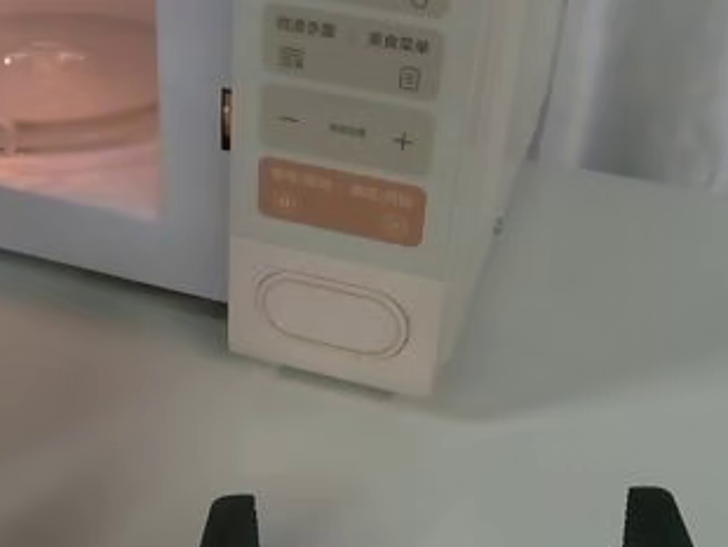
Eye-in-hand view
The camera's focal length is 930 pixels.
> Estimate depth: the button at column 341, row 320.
340 mm
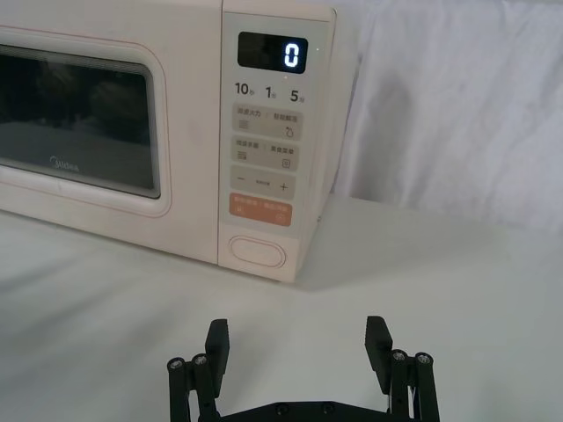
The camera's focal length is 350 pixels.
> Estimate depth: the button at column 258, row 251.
338 mm
